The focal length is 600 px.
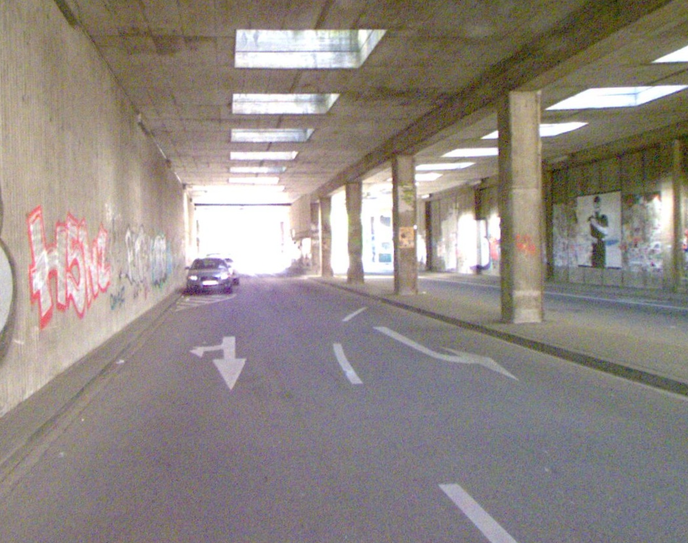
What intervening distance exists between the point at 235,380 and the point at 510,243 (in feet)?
19.2

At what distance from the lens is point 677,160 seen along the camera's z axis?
64.6 feet

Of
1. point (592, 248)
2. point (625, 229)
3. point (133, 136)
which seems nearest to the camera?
point (133, 136)

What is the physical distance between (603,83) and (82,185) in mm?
10463

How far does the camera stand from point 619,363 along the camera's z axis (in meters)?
8.33

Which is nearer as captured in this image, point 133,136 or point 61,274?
point 61,274

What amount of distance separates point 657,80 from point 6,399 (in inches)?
525

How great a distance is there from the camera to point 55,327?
22.4 feet

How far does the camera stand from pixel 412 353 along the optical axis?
31.8ft

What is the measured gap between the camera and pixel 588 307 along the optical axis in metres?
16.9

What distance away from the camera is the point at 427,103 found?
13.8 m

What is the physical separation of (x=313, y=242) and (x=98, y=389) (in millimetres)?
28547

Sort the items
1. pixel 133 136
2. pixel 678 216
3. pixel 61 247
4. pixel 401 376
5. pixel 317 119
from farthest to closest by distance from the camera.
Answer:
1. pixel 678 216
2. pixel 317 119
3. pixel 133 136
4. pixel 401 376
5. pixel 61 247

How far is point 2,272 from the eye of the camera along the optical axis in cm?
514

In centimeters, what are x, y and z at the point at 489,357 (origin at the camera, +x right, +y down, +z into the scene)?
(196, 124, 931)

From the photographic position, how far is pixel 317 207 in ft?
116

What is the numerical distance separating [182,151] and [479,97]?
1044 centimetres

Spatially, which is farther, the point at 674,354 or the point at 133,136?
the point at 133,136

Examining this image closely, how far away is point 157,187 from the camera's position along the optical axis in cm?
1742

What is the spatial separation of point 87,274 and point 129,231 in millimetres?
3962

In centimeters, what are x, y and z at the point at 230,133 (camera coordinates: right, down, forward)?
(-333, -382, 1633)

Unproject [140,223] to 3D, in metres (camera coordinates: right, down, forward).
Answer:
(-5.07, -1.15, 13.92)

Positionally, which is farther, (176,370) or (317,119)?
(317,119)
